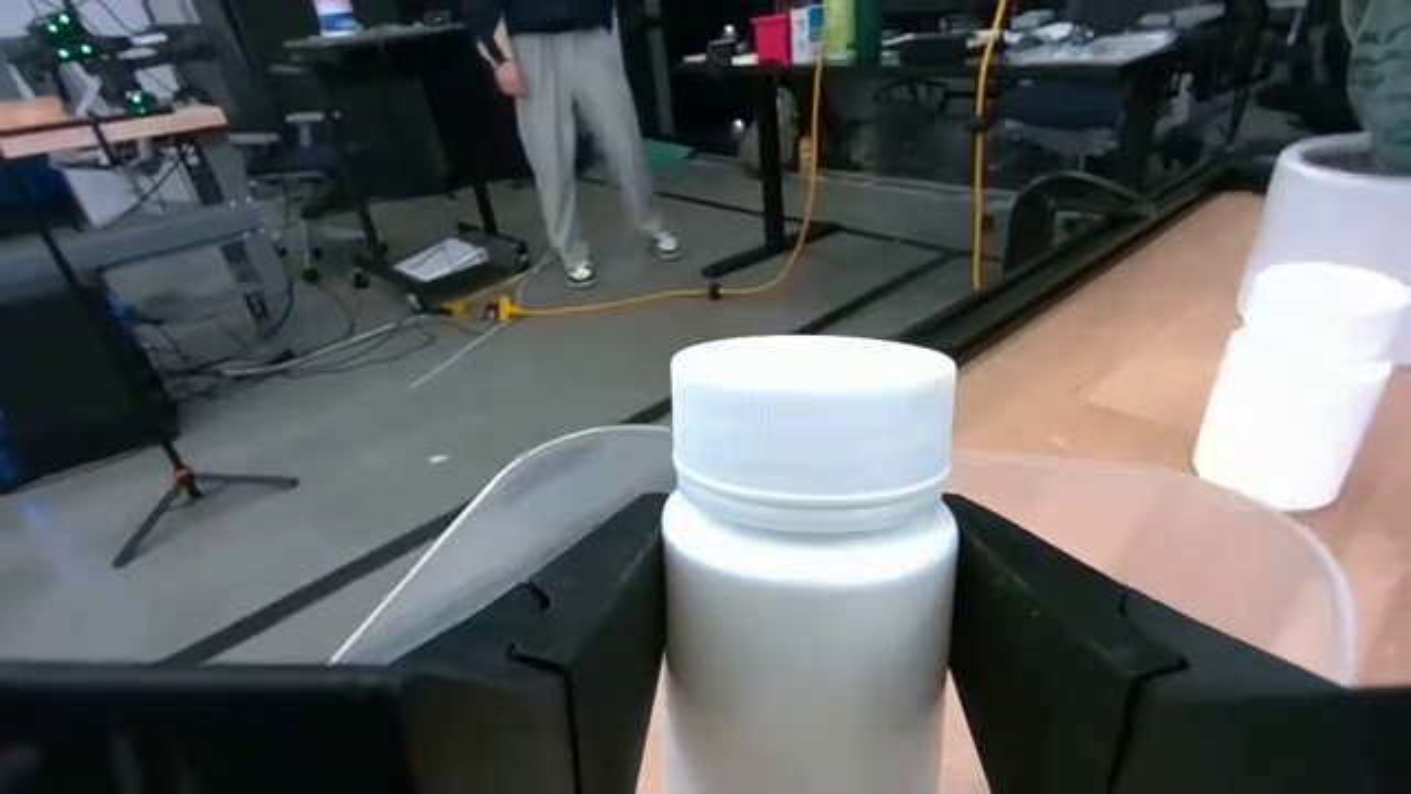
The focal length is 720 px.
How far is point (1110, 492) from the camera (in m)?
0.238
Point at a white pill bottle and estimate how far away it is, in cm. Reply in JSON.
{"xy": [810, 537], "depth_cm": 8.8}
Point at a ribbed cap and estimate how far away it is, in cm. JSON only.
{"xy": [810, 415], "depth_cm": 8.4}
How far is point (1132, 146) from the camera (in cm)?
186.2
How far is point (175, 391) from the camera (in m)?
2.239
